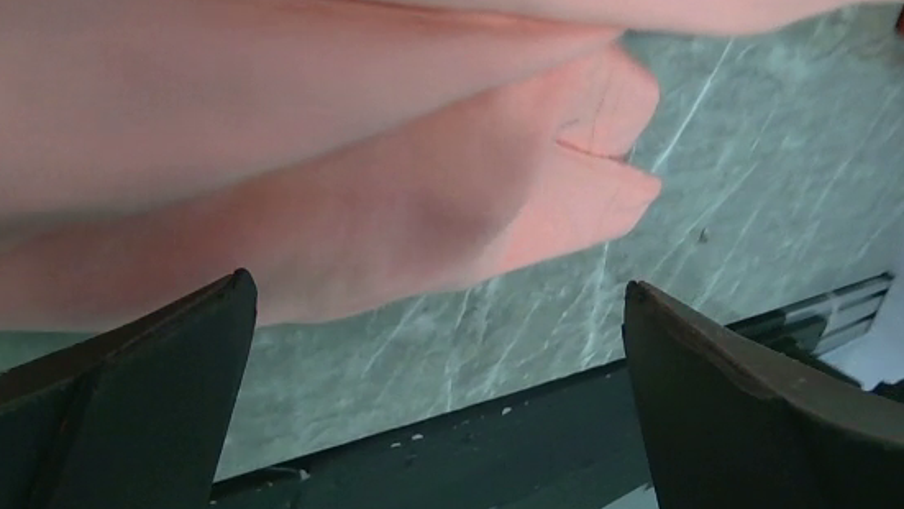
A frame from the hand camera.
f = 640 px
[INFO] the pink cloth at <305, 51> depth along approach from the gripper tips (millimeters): 56
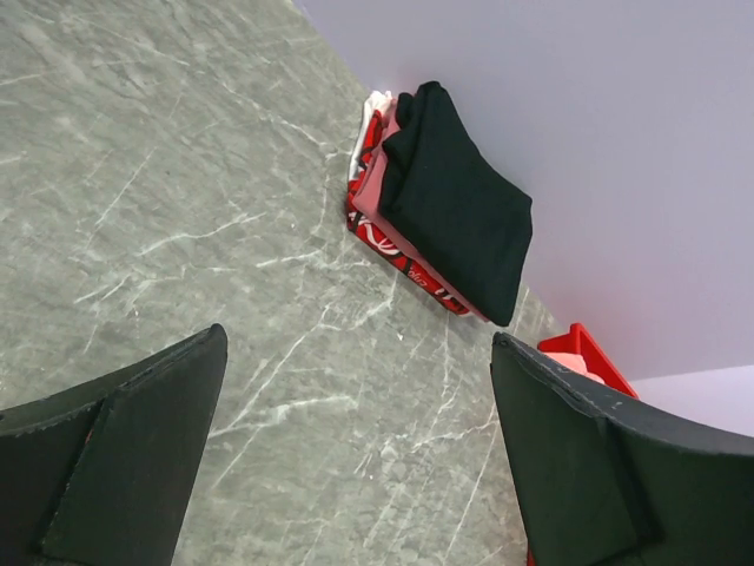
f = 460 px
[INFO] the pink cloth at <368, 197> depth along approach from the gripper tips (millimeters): 307
